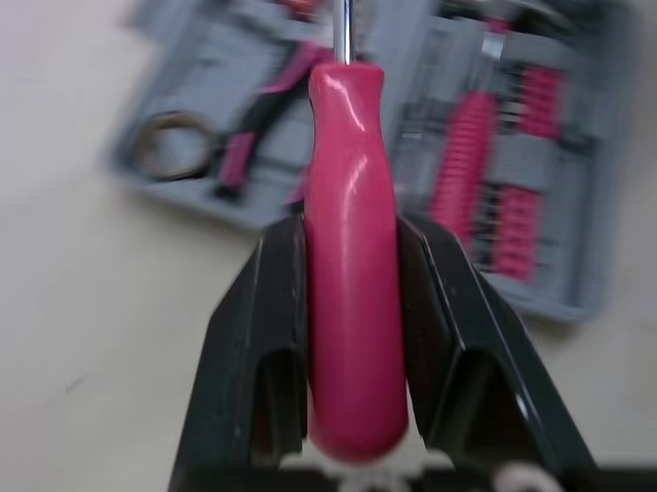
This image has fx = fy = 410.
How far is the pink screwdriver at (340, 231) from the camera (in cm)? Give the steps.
True size ≈ 1.9 cm
Edge pixels: (305, 232), (397, 230)
Size in pixels = √((397 - 305)² + (232 - 230)²) = 92 px
Distance from the camera = focal length · true size / size in pixels = 410 · 1.9 / 92 = 8.5 cm
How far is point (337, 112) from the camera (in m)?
0.095
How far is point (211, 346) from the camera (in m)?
0.060
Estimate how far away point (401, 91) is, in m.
0.244
